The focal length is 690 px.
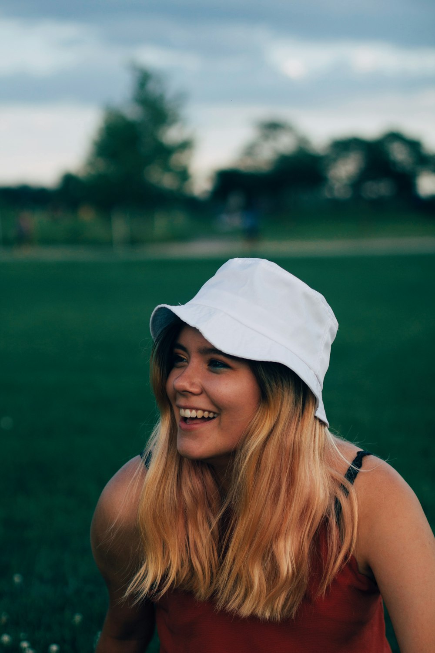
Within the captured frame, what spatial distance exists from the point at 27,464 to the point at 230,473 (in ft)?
11.9

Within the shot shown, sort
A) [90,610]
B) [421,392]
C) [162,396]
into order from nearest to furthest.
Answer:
[162,396] < [90,610] < [421,392]

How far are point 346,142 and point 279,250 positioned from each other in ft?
153

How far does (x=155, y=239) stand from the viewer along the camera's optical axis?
44.4 m

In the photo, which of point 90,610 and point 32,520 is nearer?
point 90,610

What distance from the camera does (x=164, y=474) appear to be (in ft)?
7.20

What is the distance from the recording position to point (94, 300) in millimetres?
17312

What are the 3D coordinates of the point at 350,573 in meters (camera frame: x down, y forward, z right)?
(0.71, 1.96, 0.38)

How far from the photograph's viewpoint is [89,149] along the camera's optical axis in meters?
61.4

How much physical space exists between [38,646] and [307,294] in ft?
7.03

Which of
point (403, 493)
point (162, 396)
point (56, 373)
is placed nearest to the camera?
point (403, 493)

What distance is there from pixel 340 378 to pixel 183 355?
6.28 m

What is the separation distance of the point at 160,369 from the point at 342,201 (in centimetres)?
7382

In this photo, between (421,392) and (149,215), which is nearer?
(421,392)

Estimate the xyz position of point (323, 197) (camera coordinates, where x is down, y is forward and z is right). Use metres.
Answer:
(-14.22, 76.12, 11.71)

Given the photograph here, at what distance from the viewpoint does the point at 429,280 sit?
20.0m

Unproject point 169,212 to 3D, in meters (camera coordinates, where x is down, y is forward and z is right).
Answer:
(-9.69, 58.41, -4.04)

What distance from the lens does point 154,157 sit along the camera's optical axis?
190 ft

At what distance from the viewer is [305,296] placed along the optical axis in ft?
6.67

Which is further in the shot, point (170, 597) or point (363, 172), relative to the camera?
point (363, 172)

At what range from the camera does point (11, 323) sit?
13750 mm

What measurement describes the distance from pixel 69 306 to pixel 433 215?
57866 mm

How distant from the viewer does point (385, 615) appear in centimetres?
327
